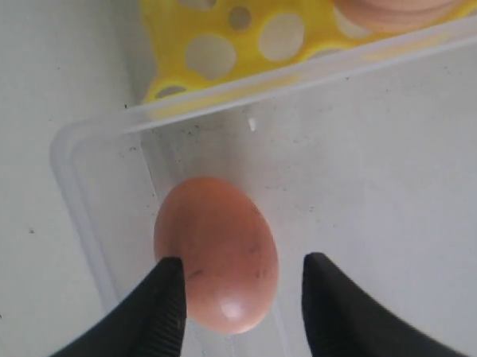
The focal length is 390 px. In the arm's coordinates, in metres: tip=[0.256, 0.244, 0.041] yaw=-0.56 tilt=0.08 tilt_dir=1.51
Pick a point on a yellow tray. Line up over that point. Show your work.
Yellow tray: pixel (318, 28)
Spot straight below the gripper: (242, 282)
Error right in the picture ≈ 0.020 m
Error up in the picture ≈ 0.077 m
Picture right, in the arm's axes = (cos(yaw), sin(yaw)) = (cos(-0.56), sin(-0.56)) = (0.847, -0.531)
Picture up, in the arm's axes = (-sin(yaw), cos(yaw)) = (0.531, 0.847)
Move = error right × picture right + error up × picture up = 0.020 × (0.847, -0.531) + 0.077 × (0.531, 0.847) = (0.058, 0.055) m
Goal = tip + move = (0.256, 0.244) + (0.058, 0.055) = (0.314, 0.299) m
Distance to move = √(0.058² + 0.055²) = 0.080 m
Already lined up (within 0.02 m)? 0.080 ≥ 0.02, so no
